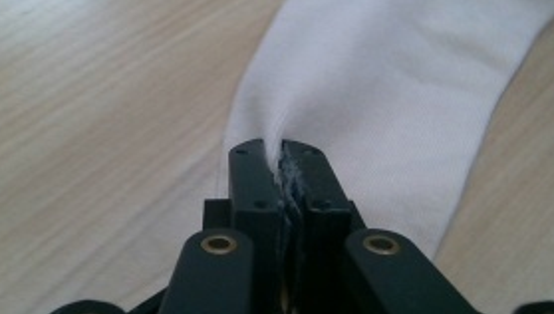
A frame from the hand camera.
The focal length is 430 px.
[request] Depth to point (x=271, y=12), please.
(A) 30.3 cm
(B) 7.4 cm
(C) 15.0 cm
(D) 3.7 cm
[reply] (C) 15.0 cm
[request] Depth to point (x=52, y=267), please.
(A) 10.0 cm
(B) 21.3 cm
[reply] (A) 10.0 cm
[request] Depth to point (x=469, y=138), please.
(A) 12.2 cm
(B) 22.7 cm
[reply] (A) 12.2 cm
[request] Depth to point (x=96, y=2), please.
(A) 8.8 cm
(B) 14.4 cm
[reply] (B) 14.4 cm
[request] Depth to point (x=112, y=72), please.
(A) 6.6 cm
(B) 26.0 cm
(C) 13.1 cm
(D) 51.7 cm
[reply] (C) 13.1 cm
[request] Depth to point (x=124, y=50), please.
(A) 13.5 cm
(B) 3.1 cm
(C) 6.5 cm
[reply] (A) 13.5 cm
